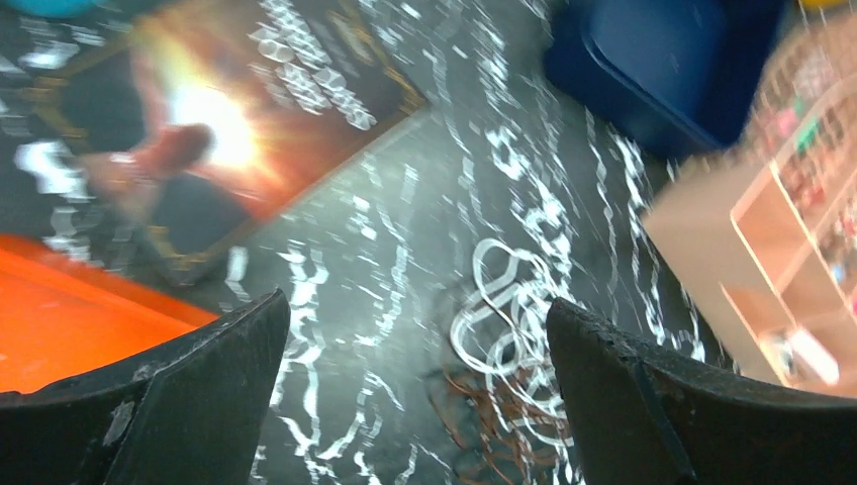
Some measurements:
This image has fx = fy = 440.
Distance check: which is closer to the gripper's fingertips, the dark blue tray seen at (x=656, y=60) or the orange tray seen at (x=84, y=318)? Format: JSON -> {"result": "orange tray"}
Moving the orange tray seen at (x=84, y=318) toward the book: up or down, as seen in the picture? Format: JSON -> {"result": "up"}
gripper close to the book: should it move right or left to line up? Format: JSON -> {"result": "left"}
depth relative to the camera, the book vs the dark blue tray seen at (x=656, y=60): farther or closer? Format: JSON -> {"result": "closer"}
